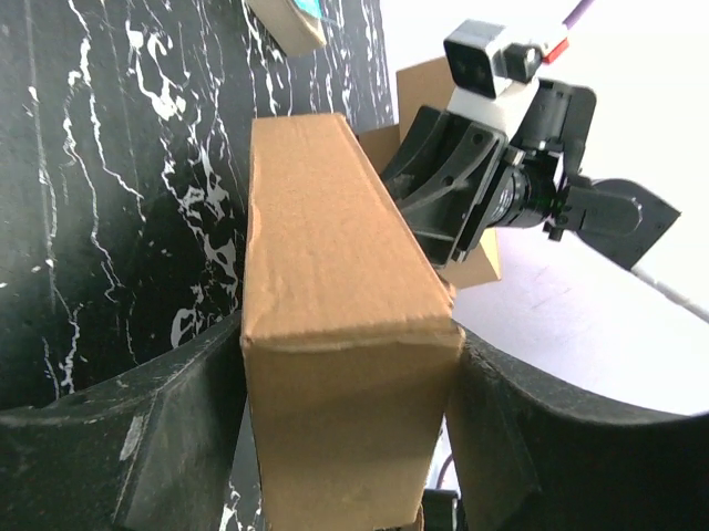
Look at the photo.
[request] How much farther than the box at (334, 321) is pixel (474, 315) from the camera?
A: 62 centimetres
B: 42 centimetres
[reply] A
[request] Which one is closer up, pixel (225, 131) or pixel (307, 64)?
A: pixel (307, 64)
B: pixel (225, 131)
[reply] B
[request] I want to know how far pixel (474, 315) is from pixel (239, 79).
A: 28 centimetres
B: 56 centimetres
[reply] B
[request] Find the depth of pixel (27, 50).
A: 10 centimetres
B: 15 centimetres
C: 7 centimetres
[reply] B
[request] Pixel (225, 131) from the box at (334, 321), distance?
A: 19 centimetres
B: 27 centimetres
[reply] A
